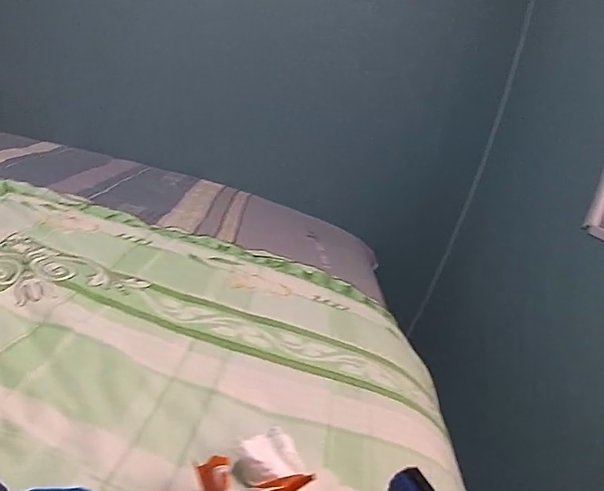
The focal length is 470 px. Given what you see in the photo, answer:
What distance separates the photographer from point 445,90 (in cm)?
168.4

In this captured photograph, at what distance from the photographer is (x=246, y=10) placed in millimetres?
1629

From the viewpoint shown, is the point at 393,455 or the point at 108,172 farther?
the point at 108,172

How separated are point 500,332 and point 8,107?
2020 millimetres

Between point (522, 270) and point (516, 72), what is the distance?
0.884 meters

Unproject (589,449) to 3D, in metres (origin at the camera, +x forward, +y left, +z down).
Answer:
(0.693, -0.549, 0.323)

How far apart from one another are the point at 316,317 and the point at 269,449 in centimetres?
35.0

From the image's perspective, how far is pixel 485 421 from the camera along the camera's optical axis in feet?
3.583

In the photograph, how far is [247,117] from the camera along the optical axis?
172.7 cm

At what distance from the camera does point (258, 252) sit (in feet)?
3.357

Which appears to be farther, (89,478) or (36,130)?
(36,130)

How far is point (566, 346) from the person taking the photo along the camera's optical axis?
0.902 meters

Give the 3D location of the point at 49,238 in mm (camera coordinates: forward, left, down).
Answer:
(685, 400, -24)

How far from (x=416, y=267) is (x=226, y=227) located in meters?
0.913

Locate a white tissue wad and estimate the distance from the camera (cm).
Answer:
[267, 455], 36.1 cm

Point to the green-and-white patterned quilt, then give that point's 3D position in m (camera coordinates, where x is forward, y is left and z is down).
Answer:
[14,363], at (0.387, 0.278, 0.107)

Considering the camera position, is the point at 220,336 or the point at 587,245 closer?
the point at 220,336

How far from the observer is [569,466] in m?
0.717

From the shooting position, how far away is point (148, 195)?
1320 mm
